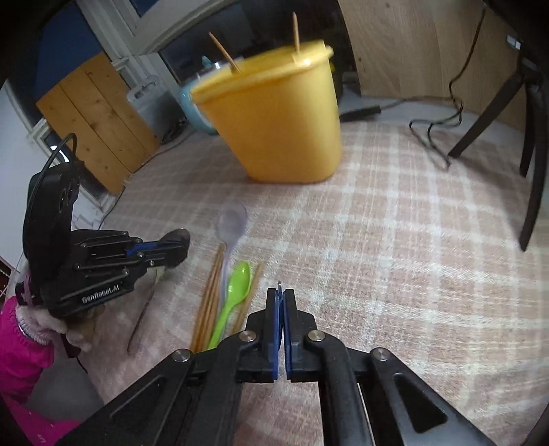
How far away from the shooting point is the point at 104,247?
0.156 metres

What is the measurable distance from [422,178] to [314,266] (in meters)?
0.159

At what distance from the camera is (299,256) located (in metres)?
0.193

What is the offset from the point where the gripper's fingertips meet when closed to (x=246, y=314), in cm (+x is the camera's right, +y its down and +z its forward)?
(-2.8, 3.1, 4.9)

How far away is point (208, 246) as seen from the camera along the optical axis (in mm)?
240

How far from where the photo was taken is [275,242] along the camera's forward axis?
0.211 metres

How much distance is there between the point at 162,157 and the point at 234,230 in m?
0.428

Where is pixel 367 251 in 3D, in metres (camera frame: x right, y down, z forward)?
(0.079, 0.011, 0.171)

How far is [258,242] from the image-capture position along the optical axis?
218 millimetres

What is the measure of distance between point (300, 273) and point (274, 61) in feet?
0.818

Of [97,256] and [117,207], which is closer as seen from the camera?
[97,256]

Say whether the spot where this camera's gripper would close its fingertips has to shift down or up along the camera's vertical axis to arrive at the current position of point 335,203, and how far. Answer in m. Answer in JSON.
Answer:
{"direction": "up", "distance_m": 0.073}

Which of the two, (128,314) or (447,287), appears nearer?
(447,287)

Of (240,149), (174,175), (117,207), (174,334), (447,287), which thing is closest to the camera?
(447,287)

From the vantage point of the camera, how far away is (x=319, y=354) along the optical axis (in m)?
0.065

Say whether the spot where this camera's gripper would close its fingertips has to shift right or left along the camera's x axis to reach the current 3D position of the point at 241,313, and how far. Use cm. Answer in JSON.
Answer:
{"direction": "left", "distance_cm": 3.2}

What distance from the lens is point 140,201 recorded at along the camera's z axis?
1.288 feet

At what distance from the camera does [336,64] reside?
11.02 inches

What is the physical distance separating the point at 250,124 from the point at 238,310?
0.174 metres

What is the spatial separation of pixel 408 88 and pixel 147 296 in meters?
0.563

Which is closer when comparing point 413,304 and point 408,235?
point 413,304

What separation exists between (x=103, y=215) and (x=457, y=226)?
2.526ft

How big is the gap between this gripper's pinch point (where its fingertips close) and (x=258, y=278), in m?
0.068

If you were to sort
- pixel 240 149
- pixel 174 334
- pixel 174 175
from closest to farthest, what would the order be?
pixel 174 334, pixel 240 149, pixel 174 175

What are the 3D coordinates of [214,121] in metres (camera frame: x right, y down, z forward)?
(-0.064, -0.122, 0.190)

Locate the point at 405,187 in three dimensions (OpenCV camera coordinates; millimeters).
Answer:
(138, -54, 190)

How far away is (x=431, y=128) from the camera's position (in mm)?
224
